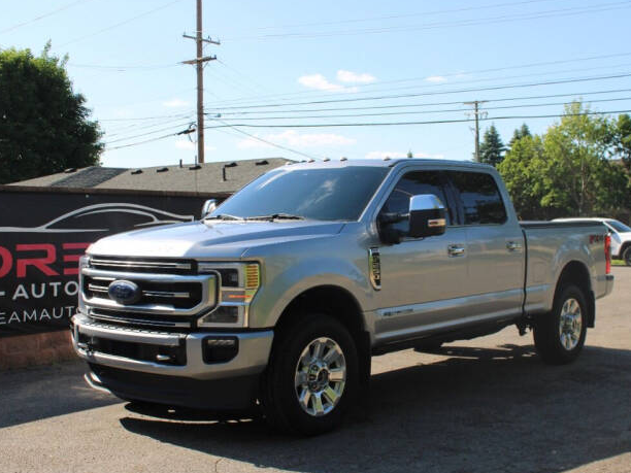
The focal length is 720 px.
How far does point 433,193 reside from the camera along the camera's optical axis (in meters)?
6.73

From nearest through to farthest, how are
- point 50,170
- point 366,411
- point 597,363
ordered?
point 366,411 → point 597,363 → point 50,170

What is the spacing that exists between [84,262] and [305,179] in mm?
2098

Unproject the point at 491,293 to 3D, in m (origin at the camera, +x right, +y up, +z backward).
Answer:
(1.73, -0.56, -7.00)

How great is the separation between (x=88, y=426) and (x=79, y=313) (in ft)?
2.97

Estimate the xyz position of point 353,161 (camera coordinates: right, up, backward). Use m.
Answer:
(0.35, 0.71, -6.74)

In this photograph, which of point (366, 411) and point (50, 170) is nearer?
point (366, 411)

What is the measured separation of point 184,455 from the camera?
4966mm

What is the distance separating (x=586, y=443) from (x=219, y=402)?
2.63m

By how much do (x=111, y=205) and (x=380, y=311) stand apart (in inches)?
201

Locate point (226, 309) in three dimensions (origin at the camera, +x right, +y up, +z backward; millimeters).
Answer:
(-607, -499, -4923)

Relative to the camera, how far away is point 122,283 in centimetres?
527

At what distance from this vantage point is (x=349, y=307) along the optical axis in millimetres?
5702

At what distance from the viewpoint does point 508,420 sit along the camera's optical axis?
18.8ft

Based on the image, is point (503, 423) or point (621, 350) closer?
point (503, 423)

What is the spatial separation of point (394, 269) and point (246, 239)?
1406 mm

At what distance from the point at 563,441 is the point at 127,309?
330 cm

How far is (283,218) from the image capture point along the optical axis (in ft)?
19.8

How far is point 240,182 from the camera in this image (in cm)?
2474

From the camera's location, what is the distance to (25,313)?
8.45m

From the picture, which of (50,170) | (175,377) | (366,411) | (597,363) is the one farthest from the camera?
(50,170)

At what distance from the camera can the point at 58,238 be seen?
890 cm
